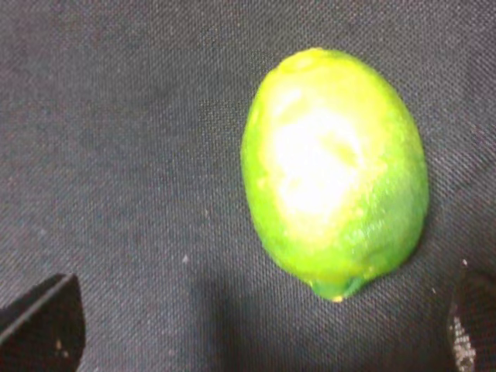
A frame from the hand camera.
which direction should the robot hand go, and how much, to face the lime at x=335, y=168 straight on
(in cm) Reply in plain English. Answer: The sideways and vertical offset from the gripper's axis to the lime at x=335, y=168 is 2.2 centimeters to the right and 2.6 centimeters up.
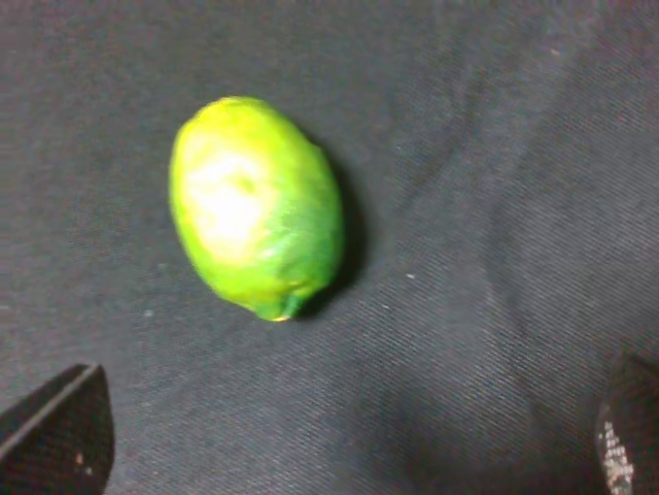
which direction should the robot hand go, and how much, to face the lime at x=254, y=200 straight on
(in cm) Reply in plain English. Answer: The sideways and vertical offset from the gripper's axis to the lime at x=254, y=200 is 3.1 centimeters to the left and 0.8 centimeters up.
